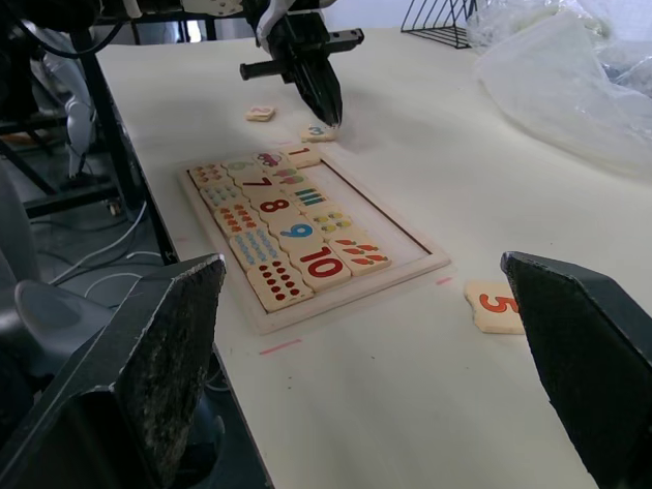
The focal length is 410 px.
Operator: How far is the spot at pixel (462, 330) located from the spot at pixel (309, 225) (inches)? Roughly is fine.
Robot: about 5 inches
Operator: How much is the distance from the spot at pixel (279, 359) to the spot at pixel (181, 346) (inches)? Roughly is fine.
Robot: about 5 inches
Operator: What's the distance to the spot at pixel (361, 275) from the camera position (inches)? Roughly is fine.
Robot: about 10 inches
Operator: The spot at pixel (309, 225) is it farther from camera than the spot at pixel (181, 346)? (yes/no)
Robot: yes
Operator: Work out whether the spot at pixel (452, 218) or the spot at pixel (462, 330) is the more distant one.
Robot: the spot at pixel (452, 218)
